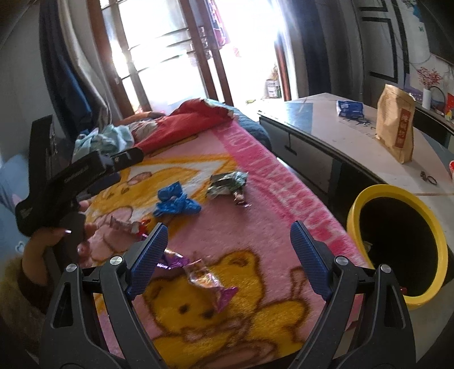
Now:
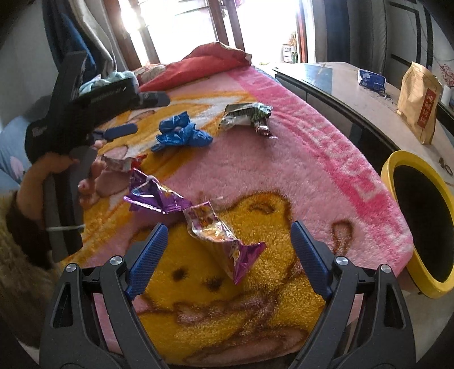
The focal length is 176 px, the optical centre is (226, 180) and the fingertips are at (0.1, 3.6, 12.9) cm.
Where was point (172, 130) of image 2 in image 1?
[168, 200]
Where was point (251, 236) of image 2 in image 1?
[231, 281]
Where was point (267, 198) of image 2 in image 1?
[242, 255]
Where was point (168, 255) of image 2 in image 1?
[175, 296]
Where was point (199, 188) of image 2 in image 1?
[193, 248]
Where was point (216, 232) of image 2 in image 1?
[206, 281]
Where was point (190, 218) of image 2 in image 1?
[188, 271]
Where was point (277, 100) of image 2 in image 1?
[254, 162]
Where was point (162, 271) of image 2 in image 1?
[172, 307]
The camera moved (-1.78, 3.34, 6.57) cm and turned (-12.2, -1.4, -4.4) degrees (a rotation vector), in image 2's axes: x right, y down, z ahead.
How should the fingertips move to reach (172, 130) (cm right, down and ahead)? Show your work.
Same point in image 1: (168, 200)
Lens distortion: too large to triangulate
Depth by eye ≈ 23.5 cm
Right of the camera ≈ -7.8 cm
Down from the camera ≈ -7.1 cm
From the fingertips = (right, down, depth) − fingertips = (-7.8, -7.1, 23.5) − (0.1, 3.6, 12.9) = (-7.9, -10.7, 10.6) cm
If I closed now, would that point be between the fingertips? no
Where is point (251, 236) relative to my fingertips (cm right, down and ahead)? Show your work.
Same point in image 1: (231, 281)
Lens distortion: too large to triangulate
Depth by eye ≈ 13.8 cm
Right of the camera = (x − centre x) × depth ÷ focal length = (251 − 226) × 13.8 ÷ 176 = 2.0 cm
Down from the camera = (y − centre y) × depth ÷ focal length = (236 − 180) × 13.8 ÷ 176 = 4.4 cm
From the fingertips = (right, down, depth) − fingertips = (2.0, 4.4, 13.8) − (0.1, 3.6, 12.9) = (1.9, 0.8, 0.9) cm
If I closed now, would that point be between the fingertips? maybe
